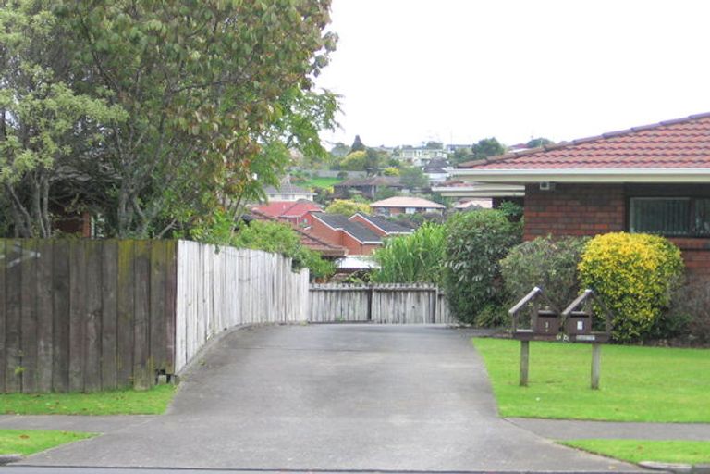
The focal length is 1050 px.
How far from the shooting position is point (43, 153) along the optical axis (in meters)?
12.4

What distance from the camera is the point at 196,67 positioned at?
13.2m

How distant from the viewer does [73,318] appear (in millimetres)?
12641

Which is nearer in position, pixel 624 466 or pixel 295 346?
pixel 624 466

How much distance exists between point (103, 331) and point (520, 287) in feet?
25.4

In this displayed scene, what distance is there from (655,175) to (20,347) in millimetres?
10647

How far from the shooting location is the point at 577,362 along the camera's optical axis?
1487 cm

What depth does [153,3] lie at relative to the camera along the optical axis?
1291 centimetres

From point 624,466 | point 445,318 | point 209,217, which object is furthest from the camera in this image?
point 445,318

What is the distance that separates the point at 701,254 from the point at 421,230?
2039 cm

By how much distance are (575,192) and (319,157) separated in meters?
7.72

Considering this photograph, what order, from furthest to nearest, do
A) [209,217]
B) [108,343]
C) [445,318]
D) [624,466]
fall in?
1. [445,318]
2. [209,217]
3. [108,343]
4. [624,466]

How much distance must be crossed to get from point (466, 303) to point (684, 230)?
15.6 feet

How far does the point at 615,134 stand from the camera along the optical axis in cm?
1991

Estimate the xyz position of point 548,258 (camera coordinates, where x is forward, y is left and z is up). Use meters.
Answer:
(17.69, -3.27, -0.37)

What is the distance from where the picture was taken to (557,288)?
57.5 ft

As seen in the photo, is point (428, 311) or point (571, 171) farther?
point (428, 311)

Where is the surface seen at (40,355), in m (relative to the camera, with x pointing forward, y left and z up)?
(12.60, 3.79, -1.42)

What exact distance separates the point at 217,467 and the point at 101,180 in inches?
298

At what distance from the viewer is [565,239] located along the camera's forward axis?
18.5 metres

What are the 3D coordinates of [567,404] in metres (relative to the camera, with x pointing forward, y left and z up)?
(11.72, -2.37, -1.87)

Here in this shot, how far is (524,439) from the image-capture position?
10.0 meters
